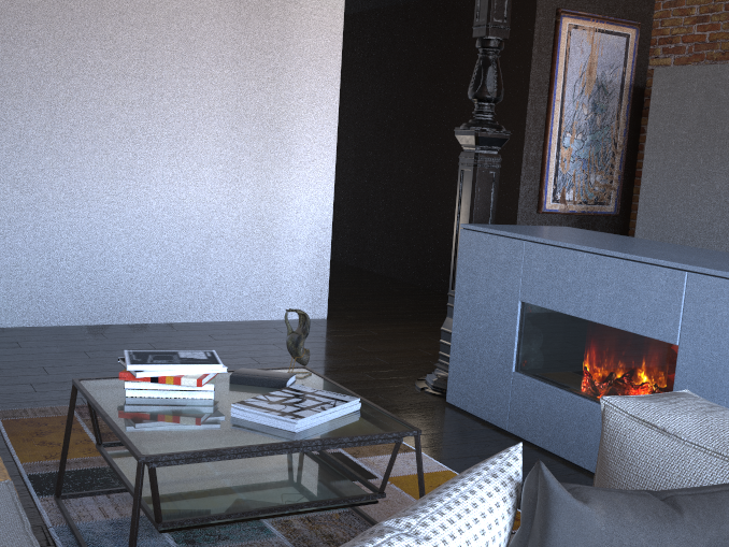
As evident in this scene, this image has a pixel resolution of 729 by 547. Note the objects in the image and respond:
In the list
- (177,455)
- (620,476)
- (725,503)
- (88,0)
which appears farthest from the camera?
(88,0)

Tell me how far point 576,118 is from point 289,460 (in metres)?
4.90

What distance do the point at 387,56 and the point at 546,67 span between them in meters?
2.18

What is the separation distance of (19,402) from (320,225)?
8.90 feet

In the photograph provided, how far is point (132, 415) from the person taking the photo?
2.52 metres

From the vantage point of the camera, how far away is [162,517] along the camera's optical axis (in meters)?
2.38

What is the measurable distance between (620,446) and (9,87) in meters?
4.42

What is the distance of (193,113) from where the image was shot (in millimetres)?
5826

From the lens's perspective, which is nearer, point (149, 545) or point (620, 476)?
point (620, 476)

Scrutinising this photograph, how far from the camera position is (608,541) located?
1.14m

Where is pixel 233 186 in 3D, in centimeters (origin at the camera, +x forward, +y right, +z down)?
(600, -81, -54)

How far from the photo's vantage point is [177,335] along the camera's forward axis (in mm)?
5564

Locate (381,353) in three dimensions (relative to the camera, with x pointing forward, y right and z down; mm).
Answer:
(5437, 96, 456)

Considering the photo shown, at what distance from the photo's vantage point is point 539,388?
377 centimetres

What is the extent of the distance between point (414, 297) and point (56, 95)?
3.26m

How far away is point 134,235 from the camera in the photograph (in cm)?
577

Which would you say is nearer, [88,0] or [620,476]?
[620,476]

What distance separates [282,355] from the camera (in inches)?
206

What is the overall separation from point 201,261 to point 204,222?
24cm

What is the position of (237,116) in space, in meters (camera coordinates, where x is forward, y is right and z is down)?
(5.95, -0.78, -0.96)

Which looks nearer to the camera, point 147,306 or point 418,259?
point 147,306

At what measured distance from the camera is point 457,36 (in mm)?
7758

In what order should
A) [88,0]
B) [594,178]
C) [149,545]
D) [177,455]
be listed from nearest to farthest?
[177,455]
[149,545]
[88,0]
[594,178]
